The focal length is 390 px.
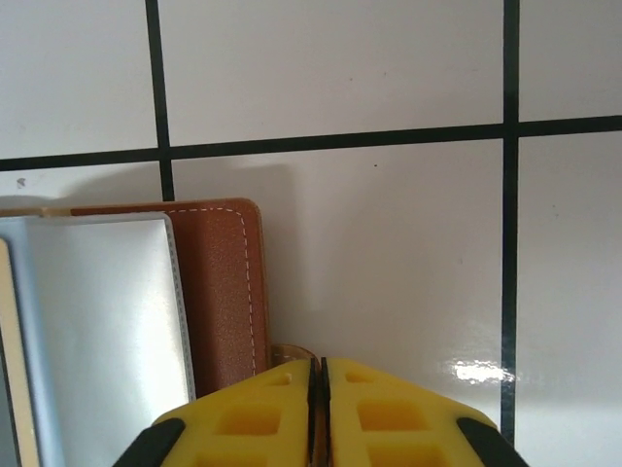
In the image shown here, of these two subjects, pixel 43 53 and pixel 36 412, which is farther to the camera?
pixel 43 53

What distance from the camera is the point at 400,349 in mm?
114

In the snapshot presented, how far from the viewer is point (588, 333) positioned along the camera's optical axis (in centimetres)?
10.6

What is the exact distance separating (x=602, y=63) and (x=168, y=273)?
0.121 meters

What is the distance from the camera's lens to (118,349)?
9.6 cm

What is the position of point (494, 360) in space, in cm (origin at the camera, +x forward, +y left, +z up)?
(11.1, -5.3, -3.6)

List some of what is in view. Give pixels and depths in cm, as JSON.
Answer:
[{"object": "card holder", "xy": [223, 292], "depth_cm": 10.1}]

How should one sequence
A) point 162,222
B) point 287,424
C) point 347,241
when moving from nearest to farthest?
point 287,424, point 162,222, point 347,241

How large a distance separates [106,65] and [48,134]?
1.17 inches

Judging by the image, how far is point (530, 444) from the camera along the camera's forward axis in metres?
0.112

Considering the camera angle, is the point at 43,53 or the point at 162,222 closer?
the point at 162,222

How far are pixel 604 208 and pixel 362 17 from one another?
0.083 m

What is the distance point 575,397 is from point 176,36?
0.156m

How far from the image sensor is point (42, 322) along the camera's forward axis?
0.095 meters

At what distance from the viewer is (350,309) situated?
11.5 centimetres

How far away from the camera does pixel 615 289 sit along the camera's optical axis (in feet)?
0.340

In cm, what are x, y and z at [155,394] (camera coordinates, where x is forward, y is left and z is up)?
(9.7, 4.0, -4.0)

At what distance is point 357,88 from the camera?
0.107 meters
